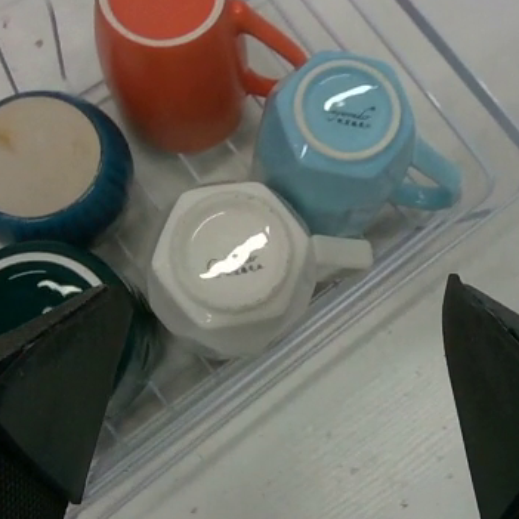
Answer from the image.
Input: Which side of the image, right or left, is farther from the green cup @ [25, 280]?
Output: Right
Input: If the picture were mirrored horizontally, on which side of the light blue cup @ [337, 147] would the green cup @ [25, 280] show up, right or left?
Output: Right
